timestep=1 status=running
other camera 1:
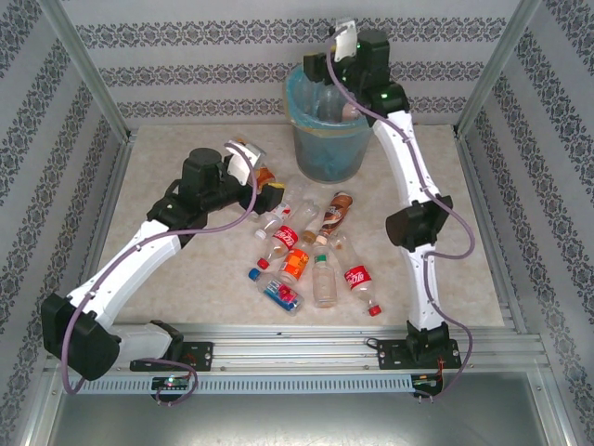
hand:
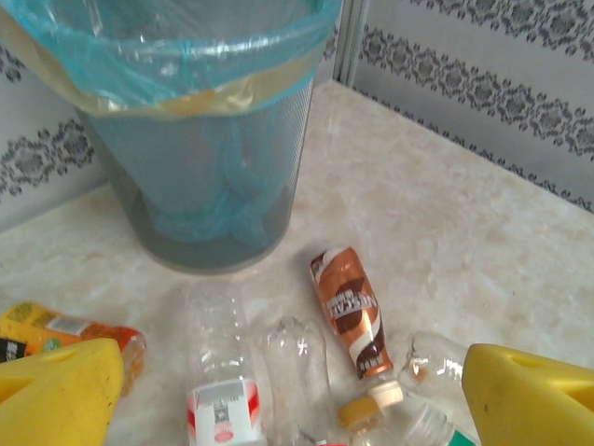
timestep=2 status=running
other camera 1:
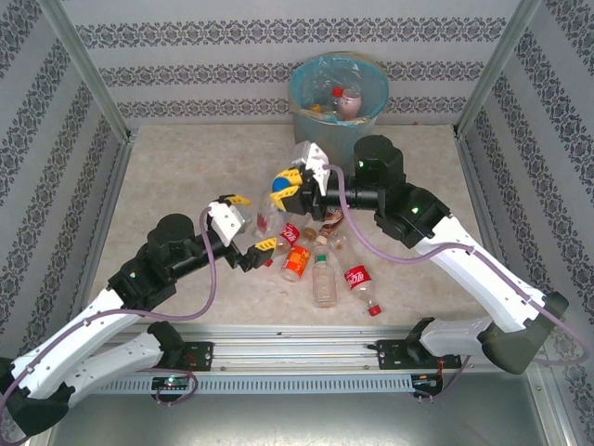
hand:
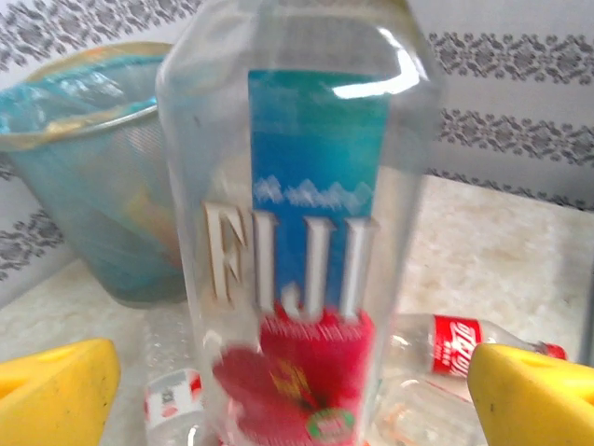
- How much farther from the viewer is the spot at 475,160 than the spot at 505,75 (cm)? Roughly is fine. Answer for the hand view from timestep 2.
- 11 cm.
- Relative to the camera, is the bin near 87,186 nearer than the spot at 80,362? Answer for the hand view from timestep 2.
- No.
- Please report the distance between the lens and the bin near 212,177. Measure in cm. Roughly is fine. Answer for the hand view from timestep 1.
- 33 cm.
